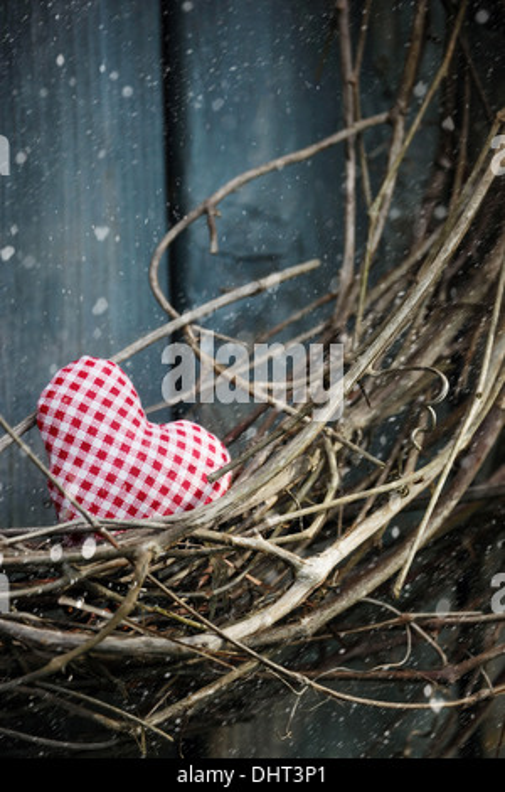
| the gingham fabric heart near 122,449 camera depth (mm) | 606 |
| pixel 312,344 camera depth (mm) | 750 |
| pixel 455,533 camera depth (mm) | 740 |
| pixel 224,61 camera depth (mm) | 762 |
